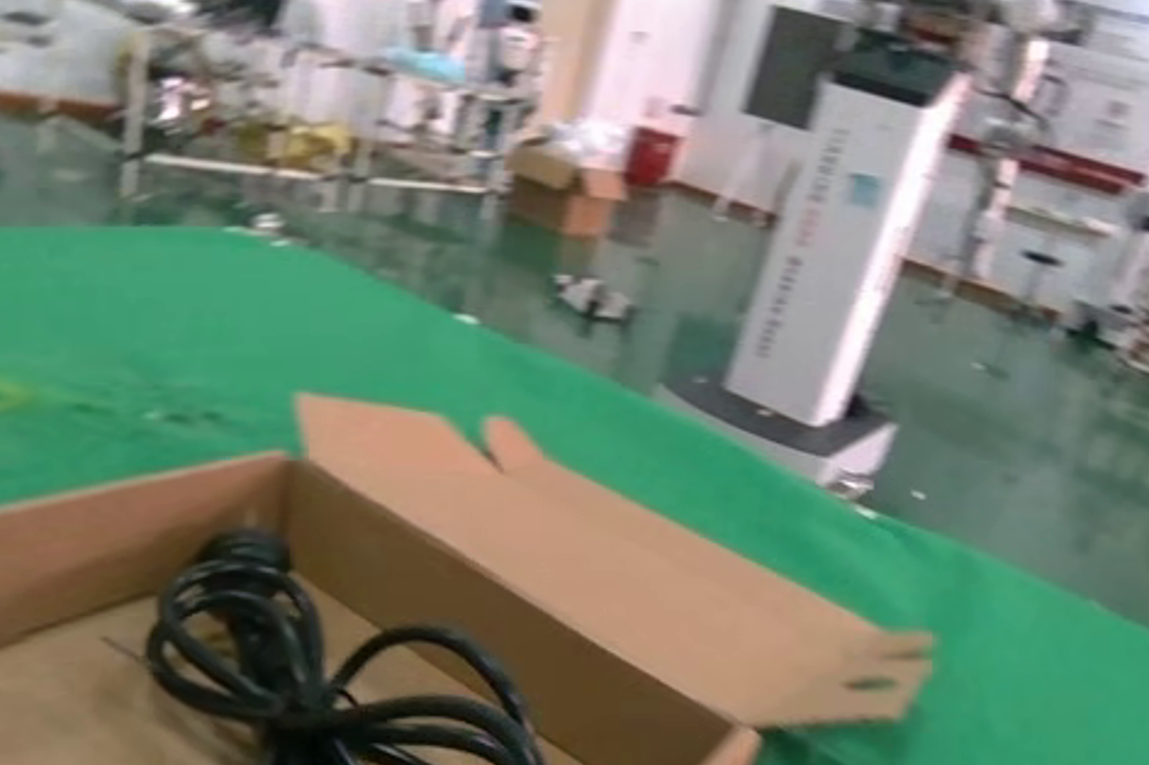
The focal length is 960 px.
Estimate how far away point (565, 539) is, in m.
0.49
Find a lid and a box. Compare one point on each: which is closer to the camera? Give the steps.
Lid: at (770, 654), depth ≈ 43.5 cm
Box: at (563, 196), depth ≈ 537.9 cm
Comparison: 43.5 < 537.9
Answer: lid
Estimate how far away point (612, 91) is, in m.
6.28
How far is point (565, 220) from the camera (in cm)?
541.2
